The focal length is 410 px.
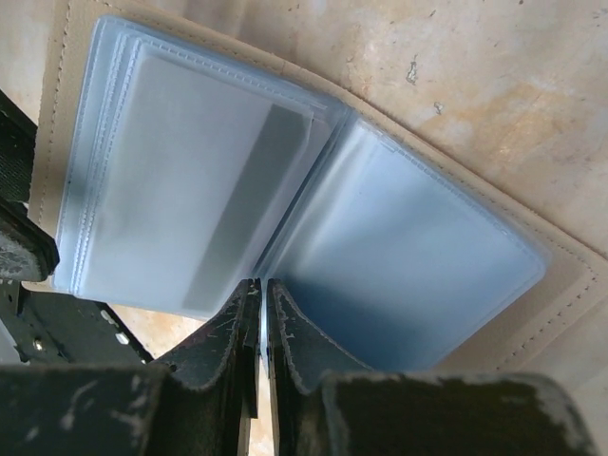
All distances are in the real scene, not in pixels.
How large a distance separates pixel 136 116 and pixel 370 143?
6.5 centimetres

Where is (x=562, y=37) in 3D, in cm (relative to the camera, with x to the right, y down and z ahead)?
(5.6, -4.2, 9.3)

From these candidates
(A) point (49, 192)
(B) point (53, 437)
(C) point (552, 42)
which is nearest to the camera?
(B) point (53, 437)

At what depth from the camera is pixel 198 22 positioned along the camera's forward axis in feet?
0.48

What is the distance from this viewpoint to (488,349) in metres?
0.12

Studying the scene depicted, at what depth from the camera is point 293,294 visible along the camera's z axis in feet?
0.46

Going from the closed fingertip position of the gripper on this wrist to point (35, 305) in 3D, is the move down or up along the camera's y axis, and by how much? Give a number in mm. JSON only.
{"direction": "down", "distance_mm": 33}

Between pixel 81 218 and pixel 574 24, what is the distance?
13.5cm

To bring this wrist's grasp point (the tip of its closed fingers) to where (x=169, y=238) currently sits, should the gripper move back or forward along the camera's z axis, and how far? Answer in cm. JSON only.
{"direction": "back", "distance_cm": 1.9}

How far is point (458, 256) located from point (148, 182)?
0.09m

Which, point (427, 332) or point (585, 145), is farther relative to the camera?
point (427, 332)

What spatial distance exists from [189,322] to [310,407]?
0.16 meters

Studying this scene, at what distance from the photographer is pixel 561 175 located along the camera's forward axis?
9.9 cm

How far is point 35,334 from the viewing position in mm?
277

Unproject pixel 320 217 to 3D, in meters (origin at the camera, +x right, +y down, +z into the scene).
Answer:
(0.005, -0.003, 0.129)

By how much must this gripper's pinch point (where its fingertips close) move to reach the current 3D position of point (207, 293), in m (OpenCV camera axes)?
(-0.019, 0.002, -0.004)

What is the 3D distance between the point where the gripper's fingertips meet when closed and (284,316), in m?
0.04

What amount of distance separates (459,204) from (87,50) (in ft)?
0.34

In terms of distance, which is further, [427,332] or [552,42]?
[427,332]

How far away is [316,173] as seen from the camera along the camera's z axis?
0.416 ft

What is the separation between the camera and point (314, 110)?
11.8 centimetres

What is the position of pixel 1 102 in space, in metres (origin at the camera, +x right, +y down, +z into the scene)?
(-0.088, -0.037, 0.113)

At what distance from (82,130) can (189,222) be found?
0.04 meters

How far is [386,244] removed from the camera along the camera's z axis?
0.394 ft

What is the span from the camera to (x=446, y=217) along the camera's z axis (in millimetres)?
110

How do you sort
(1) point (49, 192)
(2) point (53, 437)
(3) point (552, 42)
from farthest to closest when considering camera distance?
1. (1) point (49, 192)
2. (3) point (552, 42)
3. (2) point (53, 437)
